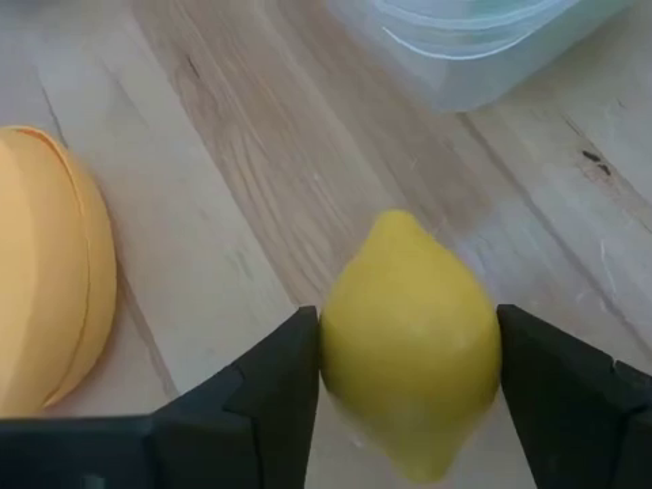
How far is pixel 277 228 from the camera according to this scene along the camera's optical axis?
0.475 feet

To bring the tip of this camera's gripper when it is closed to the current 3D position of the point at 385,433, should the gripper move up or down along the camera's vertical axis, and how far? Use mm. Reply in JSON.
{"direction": "down", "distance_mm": 20}

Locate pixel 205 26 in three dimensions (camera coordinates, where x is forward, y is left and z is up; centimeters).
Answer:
(17.1, 4.5, 8.2)

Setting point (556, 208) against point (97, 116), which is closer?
point (556, 208)

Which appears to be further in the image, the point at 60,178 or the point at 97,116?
the point at 97,116

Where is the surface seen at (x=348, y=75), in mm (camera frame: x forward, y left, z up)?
(153, -8, 59)

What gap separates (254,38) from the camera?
165 mm

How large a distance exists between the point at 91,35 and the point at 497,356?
0.622ft

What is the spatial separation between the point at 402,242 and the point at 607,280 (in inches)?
2.61

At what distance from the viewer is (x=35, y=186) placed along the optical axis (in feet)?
0.440

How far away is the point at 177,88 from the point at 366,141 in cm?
7.4

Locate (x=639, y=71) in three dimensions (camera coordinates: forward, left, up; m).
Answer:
(0.132, -0.100, 0.055)

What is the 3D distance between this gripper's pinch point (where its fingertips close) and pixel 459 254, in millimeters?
34

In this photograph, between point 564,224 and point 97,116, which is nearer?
point 564,224

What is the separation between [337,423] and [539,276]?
7.3 centimetres

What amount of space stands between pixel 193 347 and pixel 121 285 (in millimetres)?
33

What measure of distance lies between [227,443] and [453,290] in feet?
0.182

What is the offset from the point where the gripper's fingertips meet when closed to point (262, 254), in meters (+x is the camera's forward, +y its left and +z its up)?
(0.036, 0.040, 0.016)

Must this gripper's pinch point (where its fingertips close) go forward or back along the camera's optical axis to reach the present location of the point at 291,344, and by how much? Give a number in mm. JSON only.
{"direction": "back", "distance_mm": 24}

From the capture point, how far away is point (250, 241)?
146 mm

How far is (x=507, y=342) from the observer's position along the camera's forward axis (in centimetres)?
9.2

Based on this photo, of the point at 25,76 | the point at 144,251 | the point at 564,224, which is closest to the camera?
the point at 564,224

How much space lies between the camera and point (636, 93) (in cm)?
13.0

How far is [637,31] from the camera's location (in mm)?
135

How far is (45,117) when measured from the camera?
0.176 m

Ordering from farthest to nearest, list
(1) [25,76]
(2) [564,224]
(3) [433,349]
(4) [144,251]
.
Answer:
1. (1) [25,76]
2. (4) [144,251]
3. (2) [564,224]
4. (3) [433,349]

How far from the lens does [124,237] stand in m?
0.156
